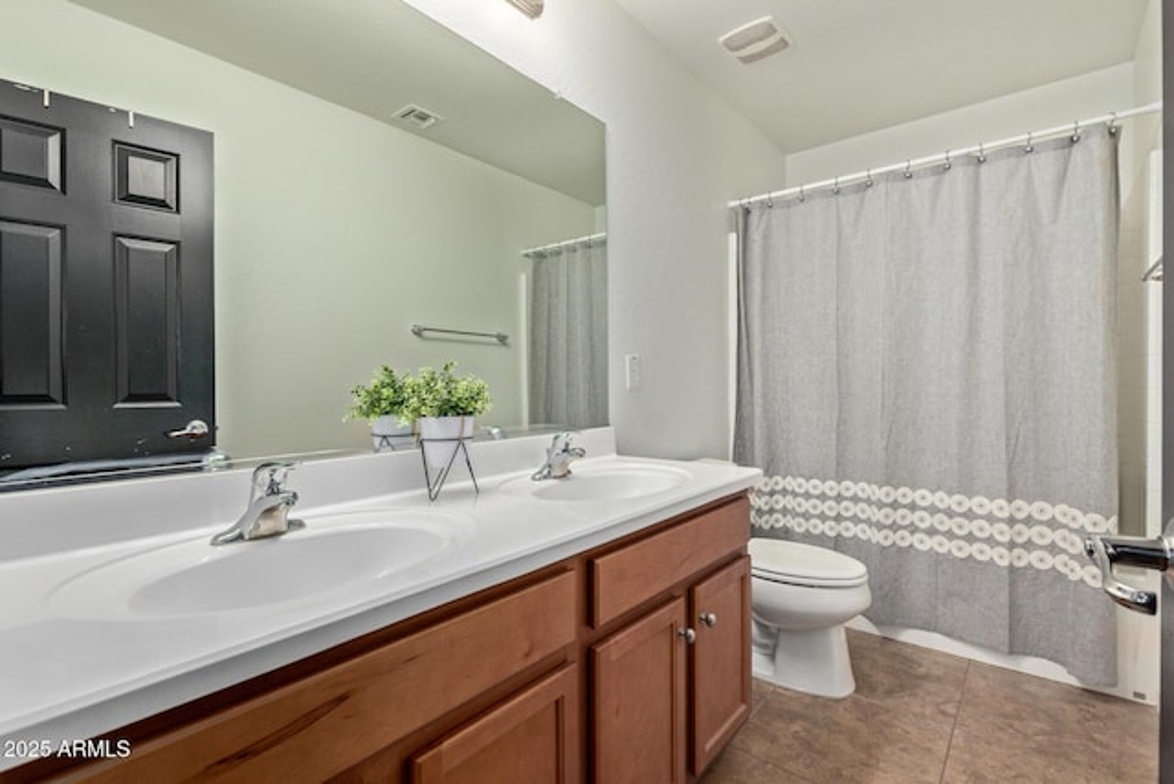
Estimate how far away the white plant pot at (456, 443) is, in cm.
117.0
